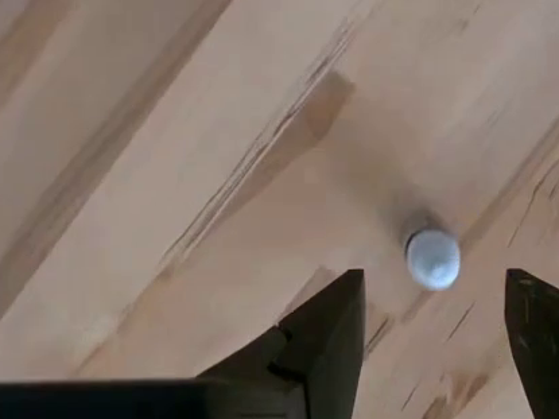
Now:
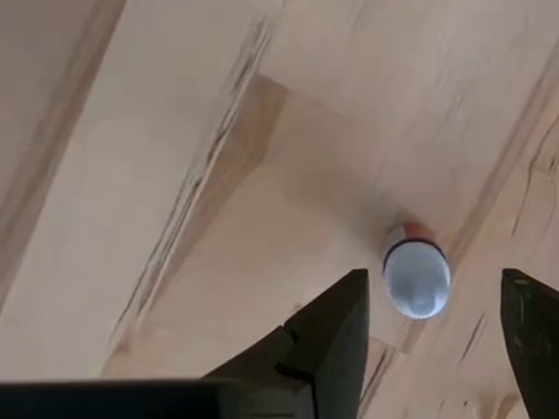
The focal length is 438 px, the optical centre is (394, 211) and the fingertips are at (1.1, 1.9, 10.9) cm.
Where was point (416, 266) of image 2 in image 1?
[436, 248]
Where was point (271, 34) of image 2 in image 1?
[351, 40]
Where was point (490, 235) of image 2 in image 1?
[492, 241]
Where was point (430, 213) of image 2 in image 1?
[448, 211]
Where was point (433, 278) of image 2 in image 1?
[449, 259]
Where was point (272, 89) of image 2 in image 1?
[342, 85]
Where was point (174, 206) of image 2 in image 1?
[237, 165]
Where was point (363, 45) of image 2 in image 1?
[423, 64]
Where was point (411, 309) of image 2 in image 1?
[427, 280]
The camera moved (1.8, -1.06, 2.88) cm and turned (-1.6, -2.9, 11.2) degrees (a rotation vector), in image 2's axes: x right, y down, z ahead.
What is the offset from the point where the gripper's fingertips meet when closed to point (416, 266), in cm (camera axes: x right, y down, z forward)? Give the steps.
Match in image 1: (436, 248)
Lens distortion: small
With the camera's turn undone = (436, 248) rotated by (1.6, 2.9, -11.2) degrees = (464, 225)
Shift in x = 464 - 416 = 48 px
Pixels from centre = 464 - 394 = 70 px
Depth = (focal length * move right - pixels from centre * move ahead) / shift = (438 * 1.8 - 70 * 2.88) / 48 = (788.4 - 201.6) / 48 = 586.8 / 48 = 12.2 cm
Right of the camera = (x - centre x) * depth / focal length = (416 - 394) * 12.2 / 438 = 0.6 cm
Down from the camera = (y - centre y) * depth / focal length = (266 - 211) * 12.2 / 438 = 1.5 cm
From the fingertips = (right, down, depth) - fingertips = (0.6, 1.5, 12.2) - (1.1, 1.9, 10.9) = (-0.5, -0.4, 1.3) cm
Would the fingertips close on that exact spot? maybe
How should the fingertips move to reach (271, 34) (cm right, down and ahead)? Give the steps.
Match in image 1: (351, 40)
Lens distortion: small
With the camera's turn undone = (351, 40) rotated by (1.6, 2.9, -11.2) degrees = (339, 36)
Shift in x = 339 - 271 = 68 px
Pixels from centre = 339 - 394 = -55 px
Depth = (focal length * move right - pixels from centre * move ahead) / shift = (438 * 1.8 - (-55) * 2.88) / 68 = (788.4 - (-158.4)) / 68 = 946.8 / 68 = 13.9 cm
Right of the camera = (x - centre x) * depth / focal length = (271 - 394) * 13.9 / 438 = -3.9 cm
Down from the camera = (y - centre y) * depth / focal length = (34 - 211) * 13.9 / 438 = -5.6 cm
From the fingertips = (right, down, depth) - fingertips = (-3.9, -5.6, 13.9) - (1.1, 1.9, 10.9) = (-5.0, -7.5, 3.0) cm
Would the fingertips close on that exact spot? no
